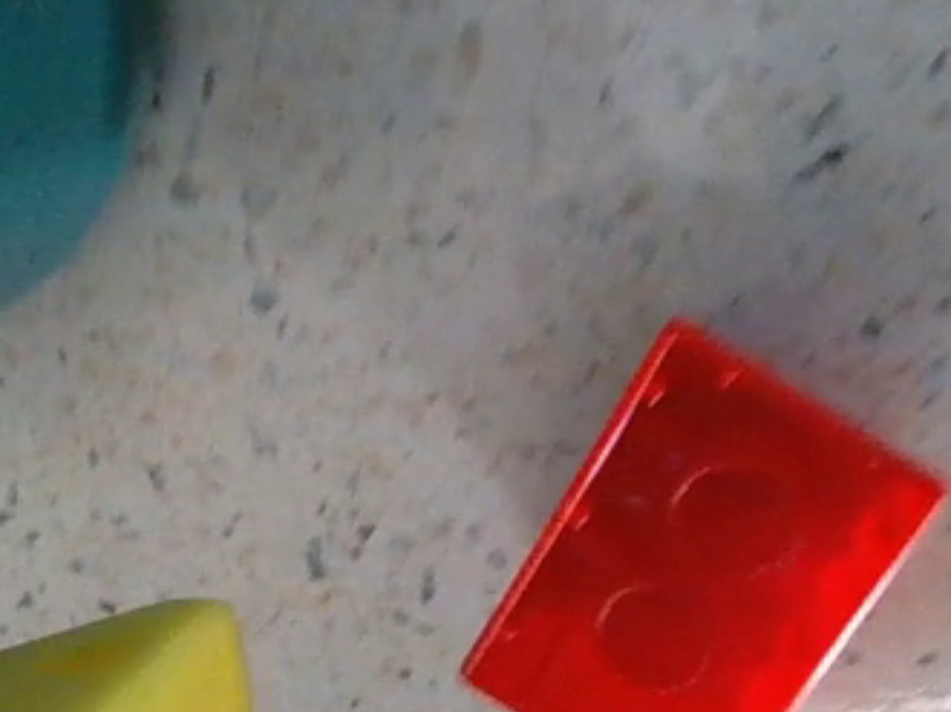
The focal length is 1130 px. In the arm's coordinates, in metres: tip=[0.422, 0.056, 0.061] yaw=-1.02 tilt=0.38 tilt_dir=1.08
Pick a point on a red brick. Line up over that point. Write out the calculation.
Red brick: pixel (707, 575)
Spot straight below the gripper: (698, 546)
Error right in the image ≈ 0.002 m
Error up in the image ≈ -0.003 m
Image right, in the arm's axes = (cos(yaw), sin(yaw)) = (cos(-1.02), sin(-1.02)) = (0.523, -0.852)
Image up, in the arm's axes = (-sin(yaw), cos(yaw)) = (0.852, 0.523)
Move = error right × image right + error up × image up = 0.002 × (0.523, -0.852) + (-0.003) × (0.852, 0.523) = (-0.002, -0.003) m
Target = tip + move = (0.422, 0.056) + (-0.002, -0.003) = (0.420, 0.053) m
Distance to move = √((-0.002)² + (-0.003)²) = 0.004 m
Lined up to begin with (within 0.02 m)? 0.004 < 0.02, so yes
